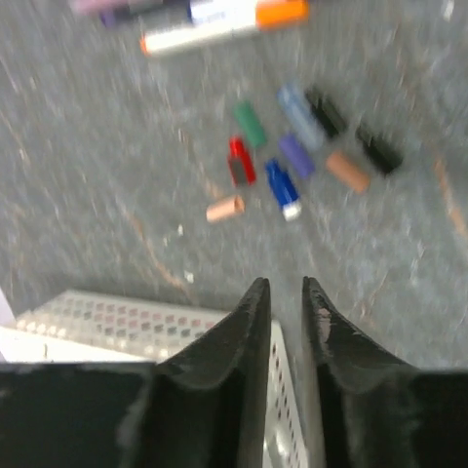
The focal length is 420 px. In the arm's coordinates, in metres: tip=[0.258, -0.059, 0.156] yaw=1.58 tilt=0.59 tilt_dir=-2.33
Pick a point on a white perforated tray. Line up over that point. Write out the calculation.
White perforated tray: at (88, 327)
Spot straight below the gripper: (383, 170)
Offset right in the picture ≈ -0.243 m
Offset up in the picture ≈ -0.168 m
Picture right, in the arm's axes = (cos(yaw), sin(yaw)) = (cos(1.58), sin(1.58)) = (-0.009, 1.000)
Picture up, in the arm's axes = (-sin(yaw), cos(yaw)) = (-1.000, -0.009)
Move = offset right × picture right + offset up × picture up = -0.243 × (-0.009, 1.000) + (-0.168) × (-1.000, -0.009) = (0.170, -0.241) m
New position = tip + move = (0.258, -0.059) + (0.170, -0.241) = (0.428, -0.300) m
Distance to move = √(0.170² + (-0.241)²) = 0.295 m
Lined up before moving (within 0.02 m)? 0.295 ≥ 0.02, so no
